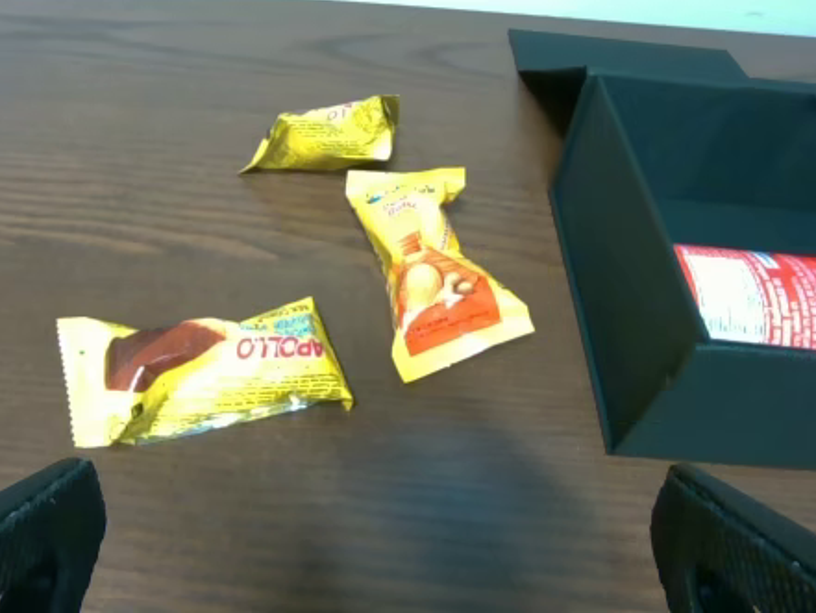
State whether the yellow snack packet at column 457, row 313 appears left or right of the gripper. Tell me briefly. Answer: For the yellow snack packet at column 457, row 313, it's right.
Report the distance the yellow snack packet at column 457, row 313 lies ahead of the fingertips along the gripper's heading. Tell me briefly. Answer: I'd say 169 millimetres.
